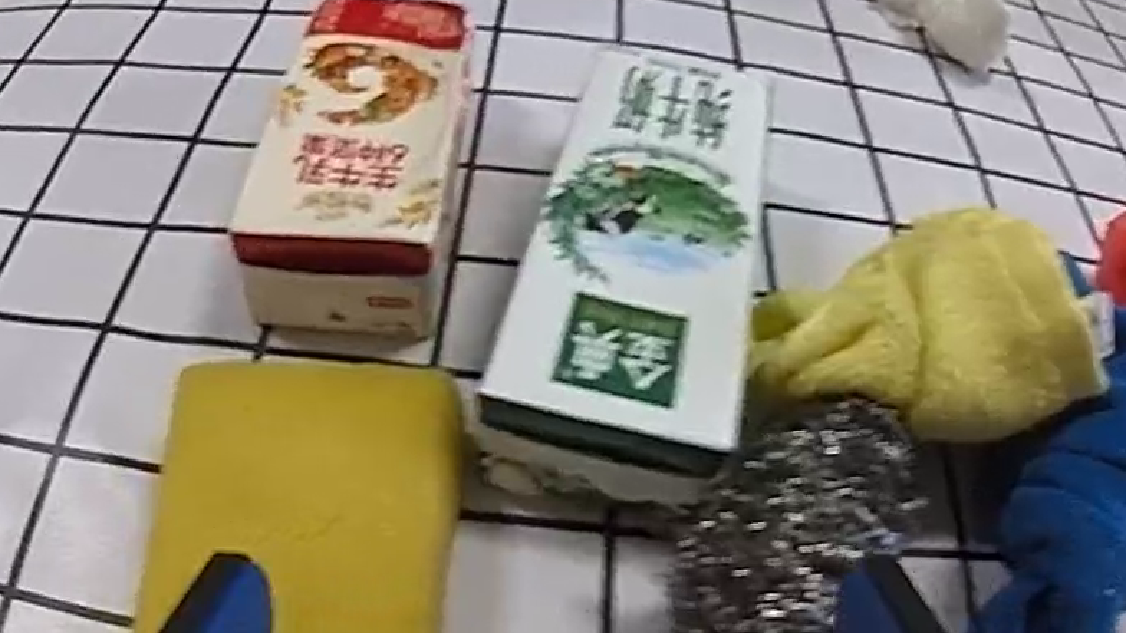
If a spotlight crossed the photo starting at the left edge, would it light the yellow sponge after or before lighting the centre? Before
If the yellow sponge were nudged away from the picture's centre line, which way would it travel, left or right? Left
